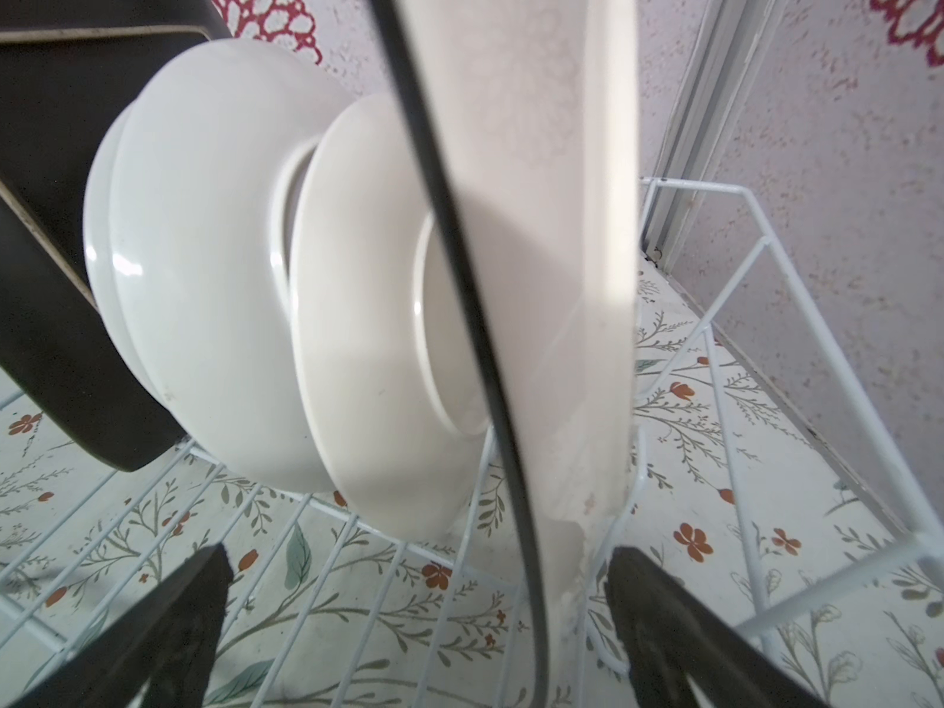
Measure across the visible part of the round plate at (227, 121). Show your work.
Real span: about 14.5 cm
Edges: (215, 456), (235, 39)
Span in pixels = sqrt((235 - 215)^2 + (456 - 39)^2) = 417 px
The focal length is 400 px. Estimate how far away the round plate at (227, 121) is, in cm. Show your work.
Depth = focal length * real span / span in pixels = 400 * 14.5 / 417 = 13.9 cm
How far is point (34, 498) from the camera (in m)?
0.218
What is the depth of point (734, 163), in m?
0.382
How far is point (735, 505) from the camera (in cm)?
20.9
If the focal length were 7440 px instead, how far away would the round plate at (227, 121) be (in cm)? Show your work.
Depth = focal length * real span / span in pixels = 7440 * 14.5 / 417 = 258.7 cm
